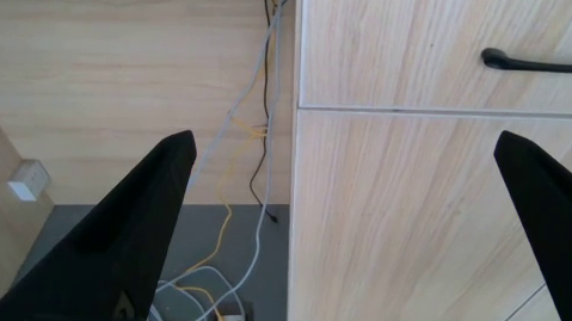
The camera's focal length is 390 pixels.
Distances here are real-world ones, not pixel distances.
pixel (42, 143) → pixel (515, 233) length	114.5 cm
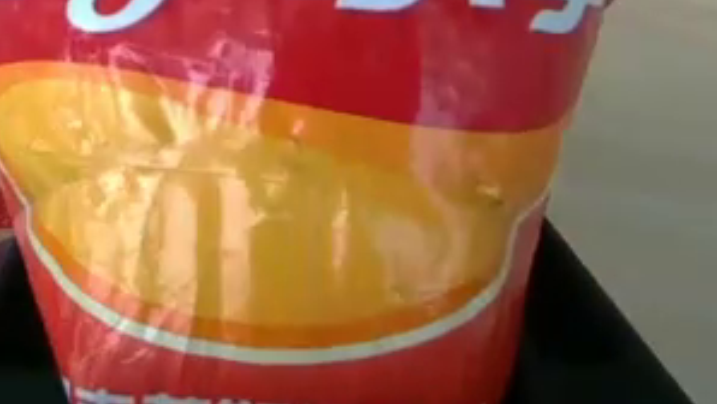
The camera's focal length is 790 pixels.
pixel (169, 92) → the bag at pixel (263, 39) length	0.8 cm
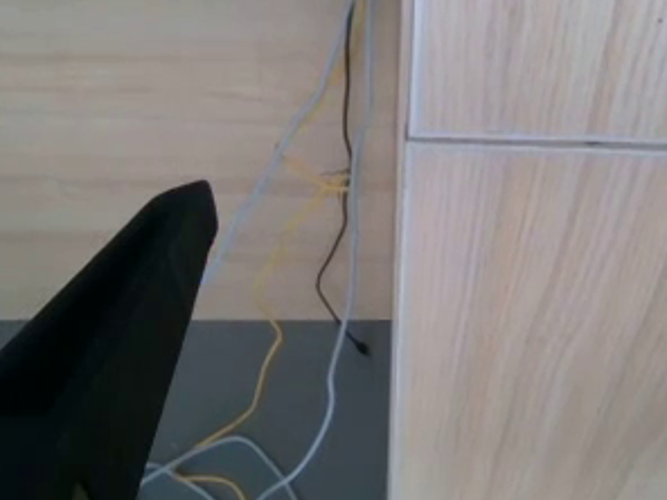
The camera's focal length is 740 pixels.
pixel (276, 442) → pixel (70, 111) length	53.3 cm
